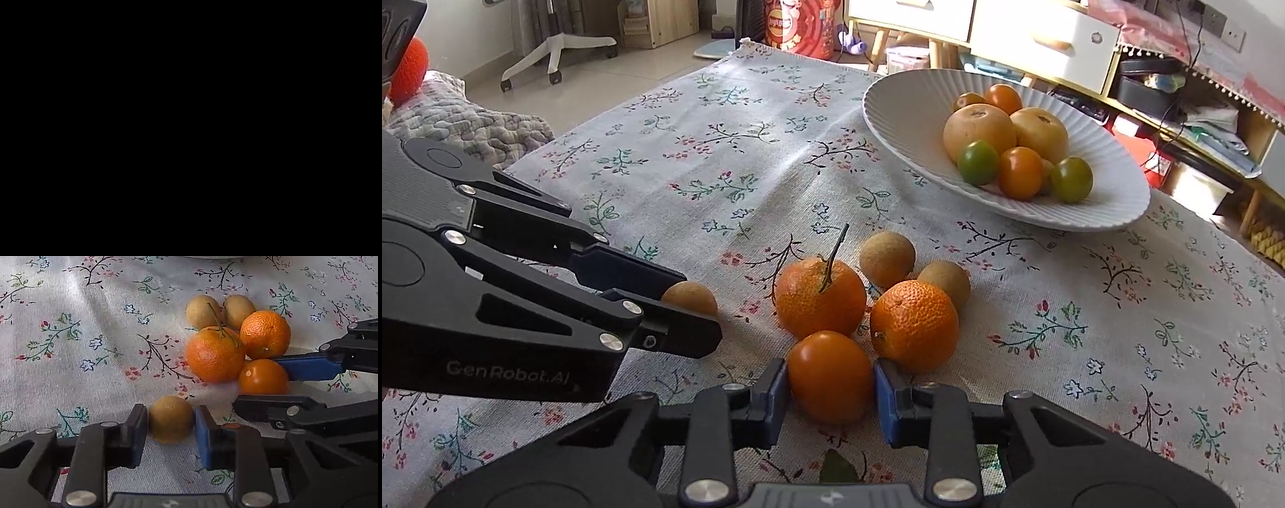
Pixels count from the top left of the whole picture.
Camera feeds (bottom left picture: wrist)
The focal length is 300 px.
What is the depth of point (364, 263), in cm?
37.6
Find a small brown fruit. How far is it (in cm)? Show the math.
Pixel: (171, 418)
Opposite edges: (170, 394), (173, 443)
Apparent size = √((173 - 170)² + (443 - 394)²) = 49 px
Actual size ≈ 2.5 cm
Depth = focal length · actual size / apparent size = 300 · 2.5 / 49 = 15.3 cm
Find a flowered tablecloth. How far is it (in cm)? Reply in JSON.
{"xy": [27, 317], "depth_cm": 20.0}
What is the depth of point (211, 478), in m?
0.148
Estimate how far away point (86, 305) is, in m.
0.216
